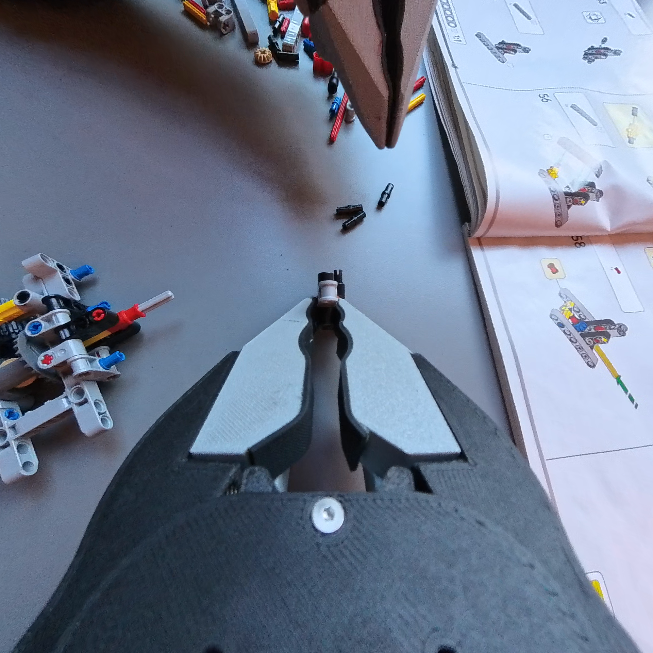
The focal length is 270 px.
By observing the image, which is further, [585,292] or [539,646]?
[585,292]

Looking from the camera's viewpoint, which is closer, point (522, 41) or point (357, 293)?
point (357, 293)

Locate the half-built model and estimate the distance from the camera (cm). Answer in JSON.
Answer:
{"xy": [60, 346], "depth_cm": 11.5}

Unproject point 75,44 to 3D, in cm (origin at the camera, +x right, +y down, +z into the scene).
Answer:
(-17.6, -19.7, 19.2)

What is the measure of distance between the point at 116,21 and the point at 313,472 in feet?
1.102

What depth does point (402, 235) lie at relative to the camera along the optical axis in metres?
0.174

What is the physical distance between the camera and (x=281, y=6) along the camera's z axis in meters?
0.212

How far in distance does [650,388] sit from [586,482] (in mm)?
69

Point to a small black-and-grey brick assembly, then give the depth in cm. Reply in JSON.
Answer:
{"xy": [329, 288], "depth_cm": 12.0}

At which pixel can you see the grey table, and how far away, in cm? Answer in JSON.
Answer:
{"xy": [177, 177], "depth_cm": 17.1}

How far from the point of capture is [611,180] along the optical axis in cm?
16.7

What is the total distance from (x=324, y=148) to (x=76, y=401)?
0.199 m

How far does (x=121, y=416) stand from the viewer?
13.4cm

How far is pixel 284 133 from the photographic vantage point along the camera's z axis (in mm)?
187

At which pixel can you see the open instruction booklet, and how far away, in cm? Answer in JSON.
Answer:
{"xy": [565, 282], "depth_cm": 16.9}

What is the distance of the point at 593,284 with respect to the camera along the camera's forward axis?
6.67 inches

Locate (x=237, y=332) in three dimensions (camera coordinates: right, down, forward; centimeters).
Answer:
(-4.8, 0.3, 14.9)

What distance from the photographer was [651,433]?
0.486 ft

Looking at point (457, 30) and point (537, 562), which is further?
point (457, 30)

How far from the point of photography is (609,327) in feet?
0.533

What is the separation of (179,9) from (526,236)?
0.304 meters
